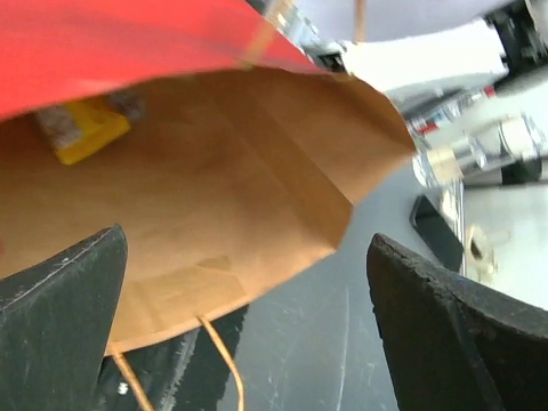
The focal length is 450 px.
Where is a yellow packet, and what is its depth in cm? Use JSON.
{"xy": [78, 127], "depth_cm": 36.1}
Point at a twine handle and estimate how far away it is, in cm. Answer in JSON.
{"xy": [123, 367], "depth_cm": 34.2}
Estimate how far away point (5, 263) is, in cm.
31.6
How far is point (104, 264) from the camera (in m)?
0.13
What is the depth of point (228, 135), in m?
0.44
